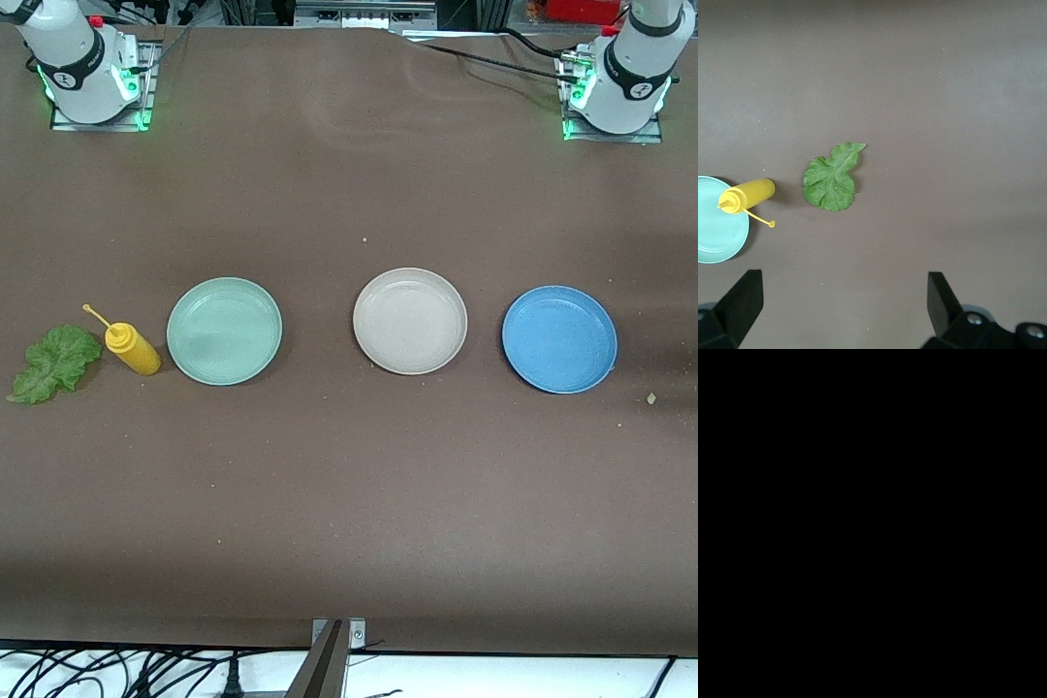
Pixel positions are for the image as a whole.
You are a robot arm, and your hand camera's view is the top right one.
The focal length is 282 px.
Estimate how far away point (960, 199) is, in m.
0.60
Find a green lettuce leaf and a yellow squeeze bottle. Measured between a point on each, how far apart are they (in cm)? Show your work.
Green lettuce leaf: at (832, 178), depth ≈ 59.6 cm
Yellow squeeze bottle: at (748, 195), depth ≈ 49.6 cm
Gap across the image ≈ 13.9 cm
Depth gap = 59.6 - 49.6 = 10.0 cm
Straight-line distance = √(gap across the image² + depth gap²) = √(13.9² + 10.0²) = 17.1 cm
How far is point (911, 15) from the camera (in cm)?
55.9
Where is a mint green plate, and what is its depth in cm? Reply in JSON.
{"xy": [701, 221], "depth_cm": 63.3}
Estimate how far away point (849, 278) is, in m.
0.64
